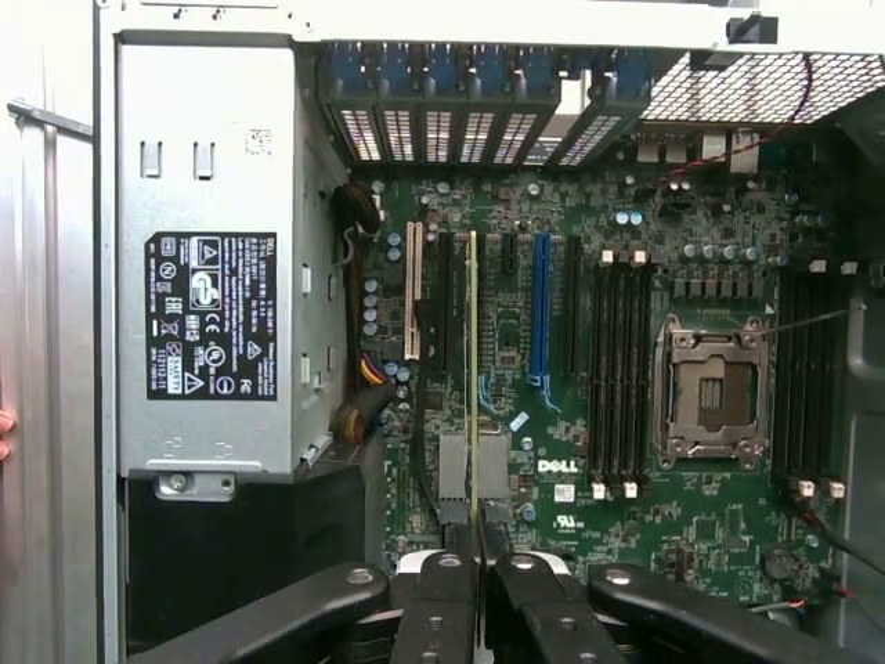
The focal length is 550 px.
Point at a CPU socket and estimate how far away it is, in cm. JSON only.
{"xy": [711, 374], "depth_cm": 35.5}
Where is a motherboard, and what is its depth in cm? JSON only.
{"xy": [656, 393], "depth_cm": 35.7}
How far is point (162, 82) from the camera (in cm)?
20.3
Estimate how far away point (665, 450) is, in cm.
35.6
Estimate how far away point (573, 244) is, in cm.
34.4
